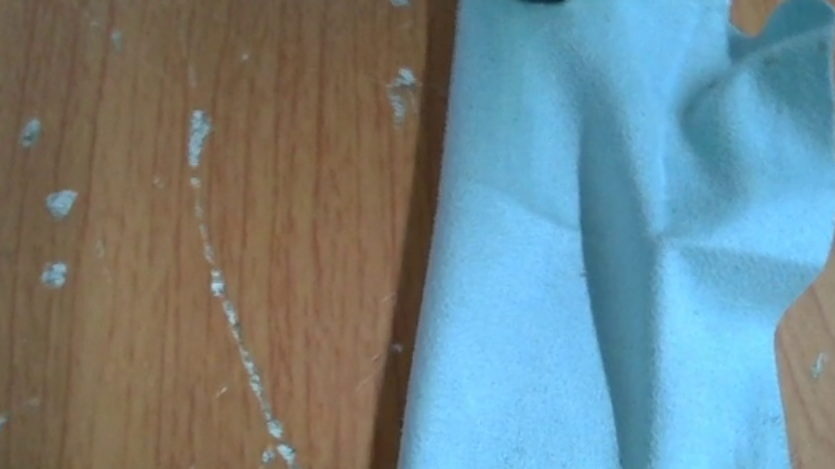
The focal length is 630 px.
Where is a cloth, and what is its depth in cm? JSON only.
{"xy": [637, 216], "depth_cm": 11.0}
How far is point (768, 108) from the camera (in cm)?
12.1
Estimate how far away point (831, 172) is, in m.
0.12
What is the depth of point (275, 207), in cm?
10.7
